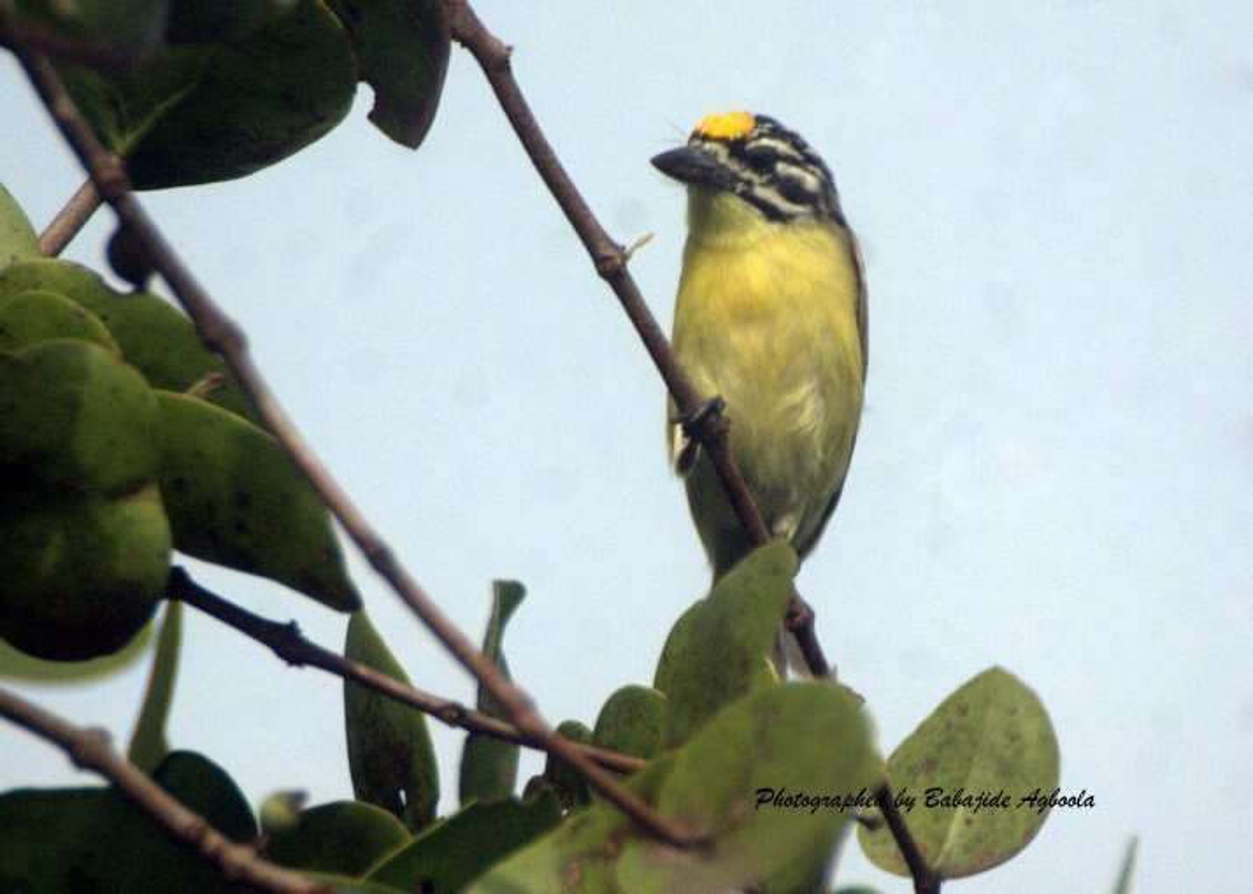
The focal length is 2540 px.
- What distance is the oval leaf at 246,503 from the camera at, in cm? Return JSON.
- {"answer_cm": 44.5}
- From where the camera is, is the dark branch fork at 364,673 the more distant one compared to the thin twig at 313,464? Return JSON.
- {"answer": true}
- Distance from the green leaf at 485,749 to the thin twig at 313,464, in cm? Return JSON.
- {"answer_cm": 13.8}
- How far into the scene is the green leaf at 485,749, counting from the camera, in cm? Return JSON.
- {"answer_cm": 50.9}
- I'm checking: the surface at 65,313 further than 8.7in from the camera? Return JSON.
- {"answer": true}
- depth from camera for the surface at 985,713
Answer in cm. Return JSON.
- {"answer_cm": 56.6}
